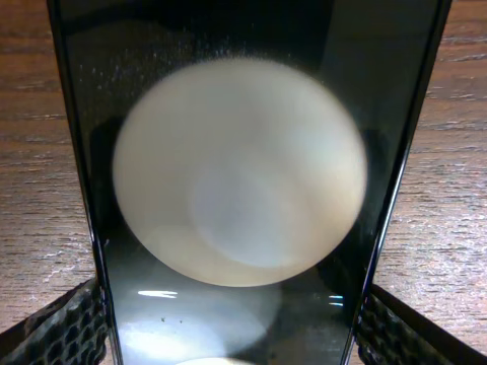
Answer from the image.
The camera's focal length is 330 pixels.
[INFO] gripper-frame offset to the phone (centimetres; positive means right and down and forward): +2.4, -6.8, -0.1
